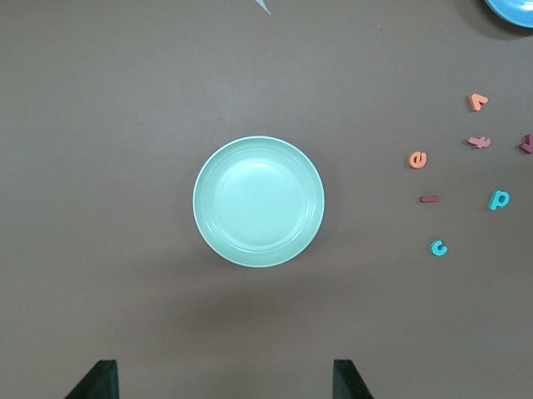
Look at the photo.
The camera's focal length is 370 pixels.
In the wrist view, the vertical jog that puts the tool tip in line with the green plate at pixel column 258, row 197 is 3.1 in up.
The green plate sits 22.2 in from the camera.
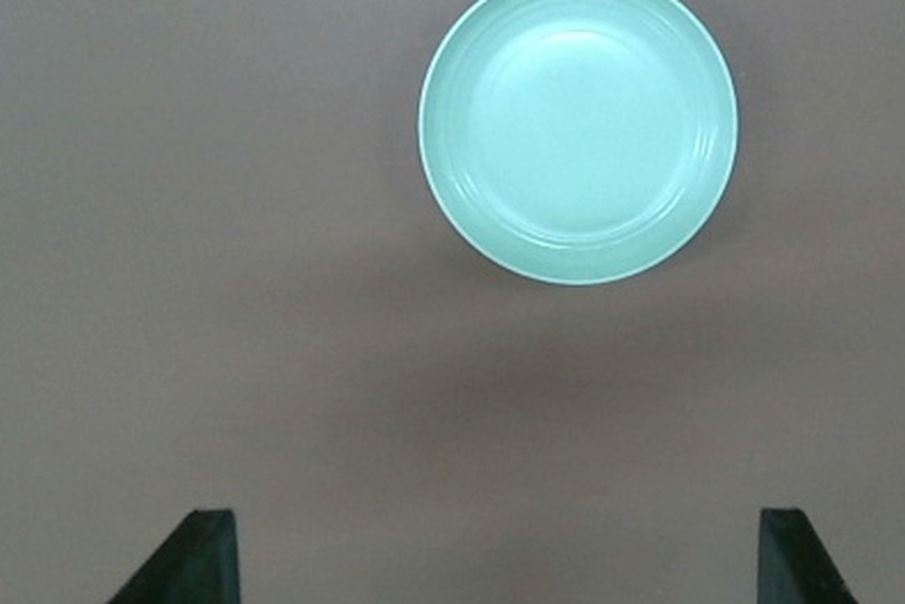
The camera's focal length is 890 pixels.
In the wrist view, the vertical jog that puts the tool tip in line with the green plate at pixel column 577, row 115 is 3.1 in up.
The green plate sits 22.2 in from the camera.
